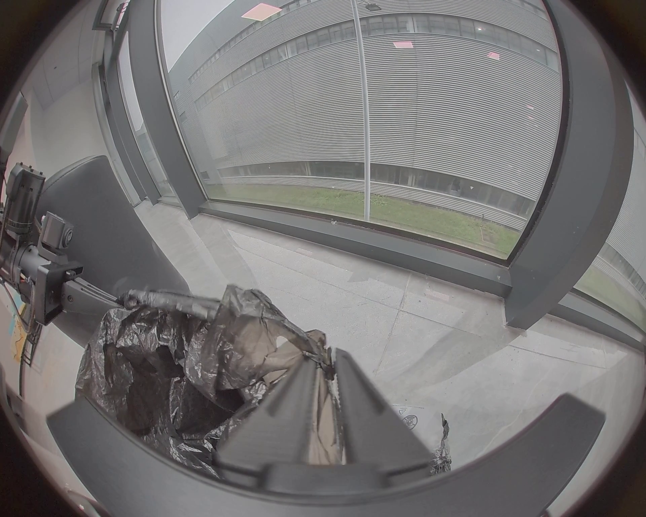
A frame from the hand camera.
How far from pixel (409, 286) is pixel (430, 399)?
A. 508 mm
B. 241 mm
B

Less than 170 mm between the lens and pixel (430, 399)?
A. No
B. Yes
A

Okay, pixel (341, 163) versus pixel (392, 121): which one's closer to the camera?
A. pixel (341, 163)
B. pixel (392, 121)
B

